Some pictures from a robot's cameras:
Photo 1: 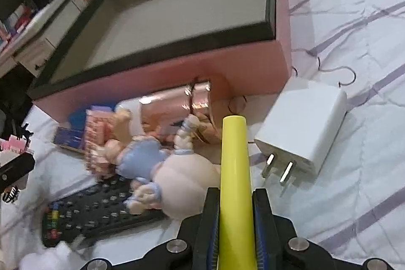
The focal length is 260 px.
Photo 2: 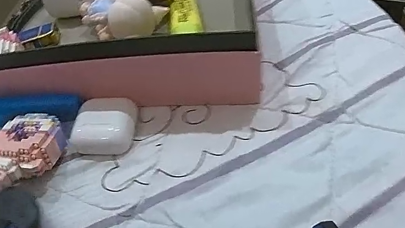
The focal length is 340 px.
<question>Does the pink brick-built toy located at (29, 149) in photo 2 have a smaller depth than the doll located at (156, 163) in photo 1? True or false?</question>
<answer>false</answer>
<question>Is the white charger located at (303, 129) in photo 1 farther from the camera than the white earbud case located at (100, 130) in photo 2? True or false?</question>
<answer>false</answer>
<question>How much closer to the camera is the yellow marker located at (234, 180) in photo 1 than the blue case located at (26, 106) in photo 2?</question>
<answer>129 millimetres</answer>
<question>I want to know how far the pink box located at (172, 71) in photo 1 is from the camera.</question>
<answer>175 millimetres</answer>
